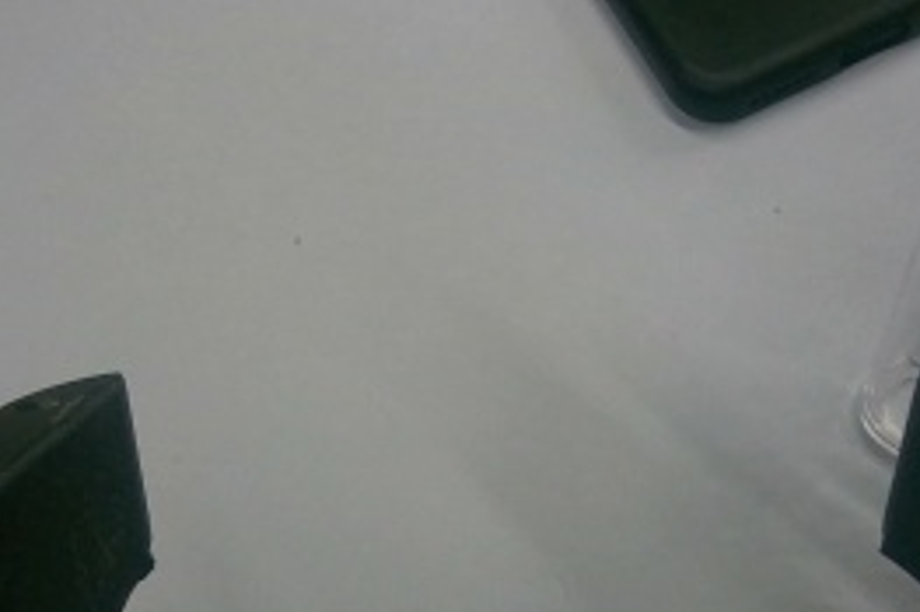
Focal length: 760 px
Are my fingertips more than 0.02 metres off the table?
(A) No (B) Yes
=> (B)
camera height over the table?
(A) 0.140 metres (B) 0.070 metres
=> (A)
